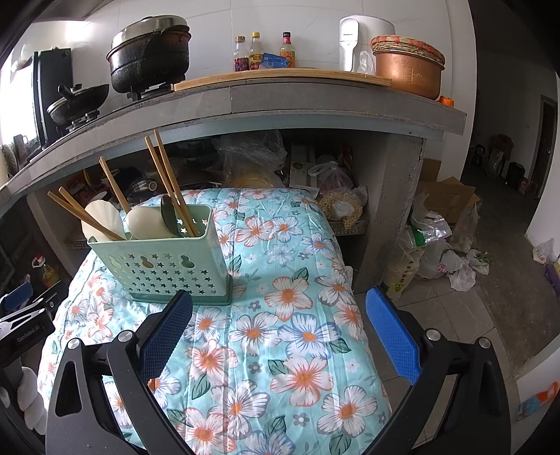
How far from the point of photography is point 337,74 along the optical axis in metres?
0.316

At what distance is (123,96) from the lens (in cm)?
70.9

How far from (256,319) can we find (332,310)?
0.344 feet

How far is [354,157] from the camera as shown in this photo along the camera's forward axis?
71.1cm

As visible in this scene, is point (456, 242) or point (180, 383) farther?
point (456, 242)

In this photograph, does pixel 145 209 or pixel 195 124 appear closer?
pixel 145 209

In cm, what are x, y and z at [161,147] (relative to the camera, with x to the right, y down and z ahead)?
(-13.6, -9.9, 21.4)

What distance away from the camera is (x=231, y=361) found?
22.9 centimetres

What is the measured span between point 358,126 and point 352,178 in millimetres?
336

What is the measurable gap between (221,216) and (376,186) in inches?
17.49

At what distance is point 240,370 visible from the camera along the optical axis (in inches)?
8.63

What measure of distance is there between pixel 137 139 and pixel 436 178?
1.473 metres

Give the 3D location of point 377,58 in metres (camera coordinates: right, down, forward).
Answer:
(0.270, -0.467, 0.399)

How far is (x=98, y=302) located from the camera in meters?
0.266

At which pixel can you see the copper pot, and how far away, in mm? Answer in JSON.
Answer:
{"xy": [408, 73], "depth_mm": 338}

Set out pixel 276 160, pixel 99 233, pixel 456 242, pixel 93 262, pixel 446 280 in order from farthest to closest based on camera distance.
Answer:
pixel 456 242 > pixel 446 280 > pixel 276 160 > pixel 93 262 > pixel 99 233

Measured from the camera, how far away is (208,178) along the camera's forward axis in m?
0.714

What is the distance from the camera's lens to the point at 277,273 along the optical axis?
1.063 ft
